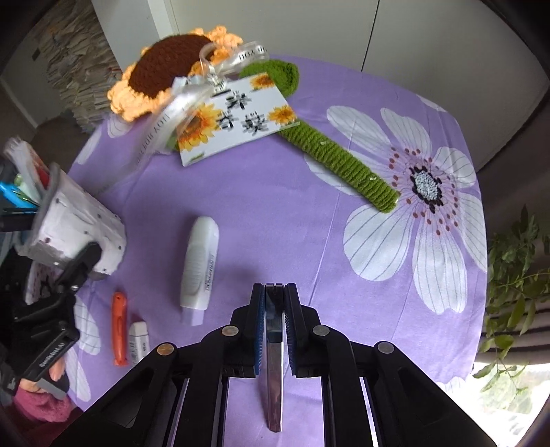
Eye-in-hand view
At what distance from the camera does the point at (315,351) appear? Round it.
7 centimetres
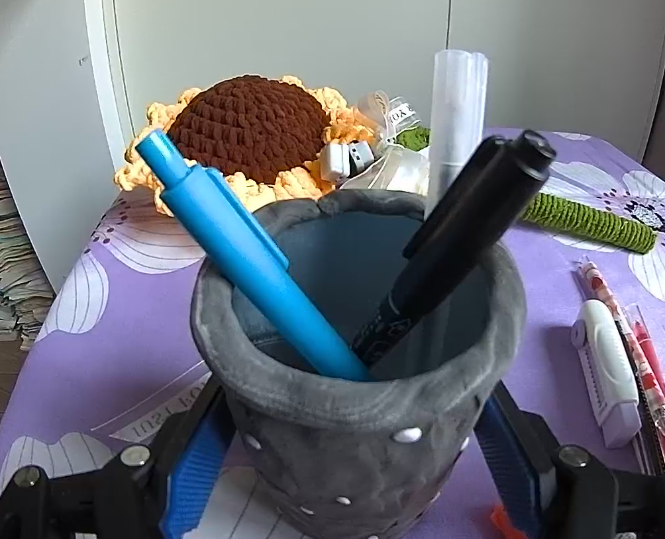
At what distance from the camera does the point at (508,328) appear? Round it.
7 centimetres
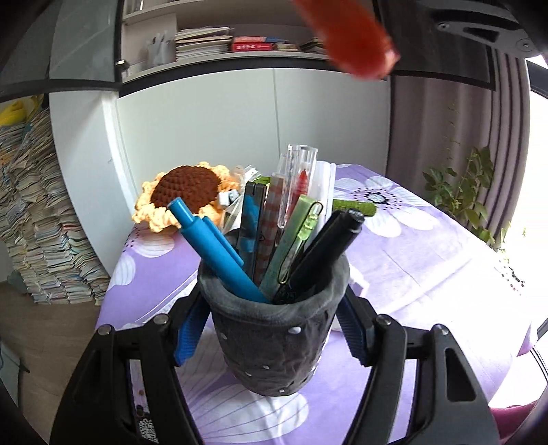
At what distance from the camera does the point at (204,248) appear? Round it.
8 centimetres
